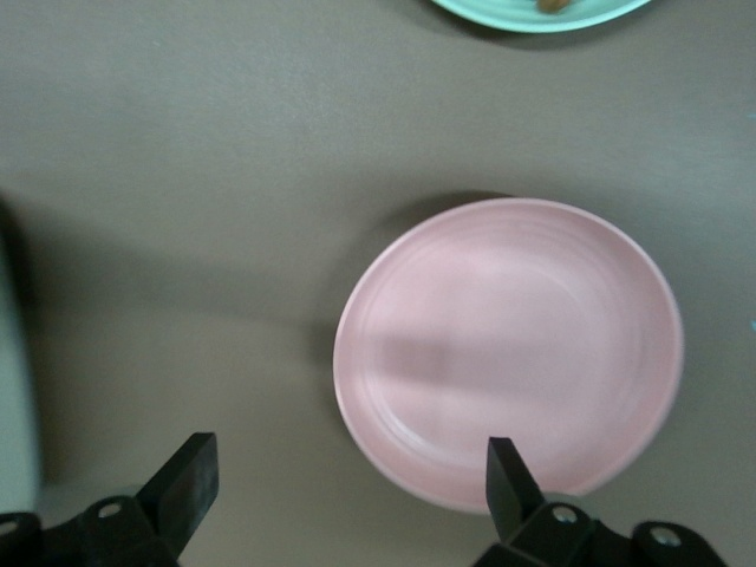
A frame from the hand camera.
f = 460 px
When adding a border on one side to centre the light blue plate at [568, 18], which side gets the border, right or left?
right
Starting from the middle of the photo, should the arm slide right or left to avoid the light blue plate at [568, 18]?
left
